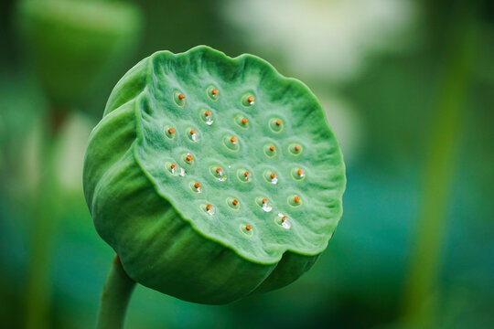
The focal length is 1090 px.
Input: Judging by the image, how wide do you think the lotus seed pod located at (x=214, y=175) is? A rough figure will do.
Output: 9 cm
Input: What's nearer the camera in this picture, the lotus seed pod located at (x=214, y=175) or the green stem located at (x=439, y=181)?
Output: The lotus seed pod
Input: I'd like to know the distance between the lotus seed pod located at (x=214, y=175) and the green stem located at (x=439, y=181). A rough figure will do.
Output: 33 cm
